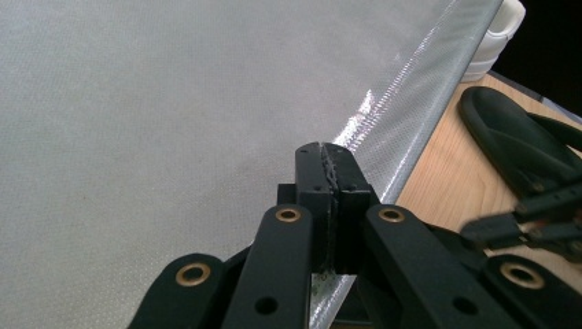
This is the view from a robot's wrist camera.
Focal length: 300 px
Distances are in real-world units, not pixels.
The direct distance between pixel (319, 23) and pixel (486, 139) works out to 31.5 cm.
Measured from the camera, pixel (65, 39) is 13.2 cm away.
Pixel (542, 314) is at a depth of 4.7 cm.
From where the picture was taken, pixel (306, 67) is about 14.3 cm away.
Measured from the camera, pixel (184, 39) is 14.2 cm away.
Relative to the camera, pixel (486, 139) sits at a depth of 37.1 cm.
